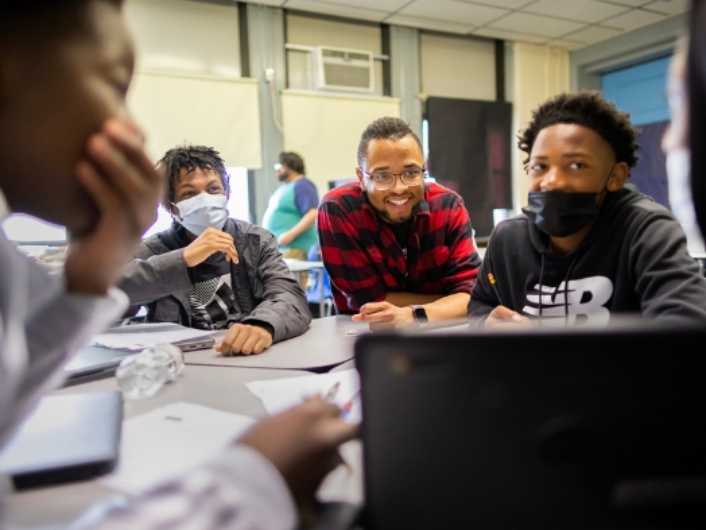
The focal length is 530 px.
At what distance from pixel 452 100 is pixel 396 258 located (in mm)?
3658

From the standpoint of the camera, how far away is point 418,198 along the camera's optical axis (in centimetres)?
184

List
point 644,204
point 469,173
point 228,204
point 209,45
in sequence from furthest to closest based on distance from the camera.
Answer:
point 469,173, point 209,45, point 228,204, point 644,204

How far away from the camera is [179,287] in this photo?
1.51 m

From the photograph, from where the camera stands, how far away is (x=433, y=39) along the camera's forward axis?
5.05m

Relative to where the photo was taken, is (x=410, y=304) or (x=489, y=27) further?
(x=489, y=27)

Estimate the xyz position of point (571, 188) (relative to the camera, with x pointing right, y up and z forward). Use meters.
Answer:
(0.49, 0.17, 1.17)

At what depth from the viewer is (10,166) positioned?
0.47 m

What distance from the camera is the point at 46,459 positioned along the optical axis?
667mm

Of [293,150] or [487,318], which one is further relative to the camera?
[293,150]

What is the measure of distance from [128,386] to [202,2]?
4011 millimetres

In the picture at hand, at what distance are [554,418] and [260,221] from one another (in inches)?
169

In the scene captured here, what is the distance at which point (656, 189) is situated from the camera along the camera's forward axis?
5.05 meters

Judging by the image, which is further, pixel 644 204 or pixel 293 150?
pixel 293 150

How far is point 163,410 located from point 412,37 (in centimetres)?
472

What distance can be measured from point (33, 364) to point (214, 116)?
13.0ft

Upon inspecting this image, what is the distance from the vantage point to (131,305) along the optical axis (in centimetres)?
159

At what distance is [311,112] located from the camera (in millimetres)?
4553

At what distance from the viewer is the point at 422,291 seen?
74.4 inches

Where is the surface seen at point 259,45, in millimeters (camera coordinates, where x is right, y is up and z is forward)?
(-770, 1813, 4353)

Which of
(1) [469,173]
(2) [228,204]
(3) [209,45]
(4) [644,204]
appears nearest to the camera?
(4) [644,204]

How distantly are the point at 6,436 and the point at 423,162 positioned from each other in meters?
1.58

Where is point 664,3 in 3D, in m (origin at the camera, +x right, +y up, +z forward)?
(2.56, 2.15, 4.20)
